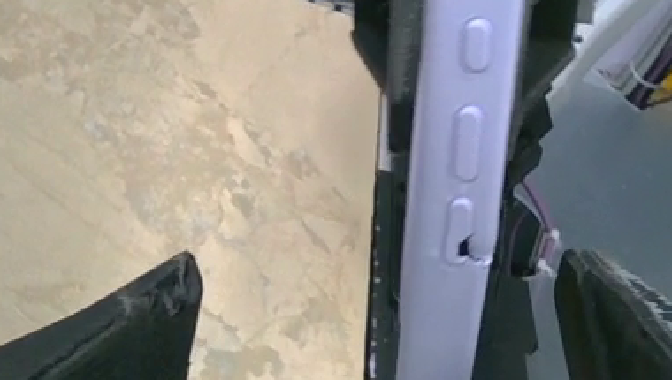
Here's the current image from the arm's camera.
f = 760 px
[request] i need the depth for the spot at pixel (61, 50)
[reply] about 23.0 inches
[request] Can you estimate how far the spot at pixel (547, 163) is from the spot at pixel (6, 158)?
[reply] about 17.1 inches
[request] Depth-wise, the spot at pixel (598, 98) or the spot at pixel (6, 158): which comes first?
[reply] the spot at pixel (6, 158)
[request] For this image, determine the depth of the spot at pixel (190, 16).
[reply] about 26.0 inches
[request] which of the spot at pixel (395, 235) and the spot at pixel (547, 163) does the camera see from farther away
[reply] the spot at pixel (547, 163)
[request] What's the z-distance of the spot at pixel (289, 66) from the camera?
[reply] about 26.1 inches
[request] In three-dimensional space, how far apart are the spot at pixel (190, 16) and the spot at pixel (598, 98)?
[reply] about 16.7 inches
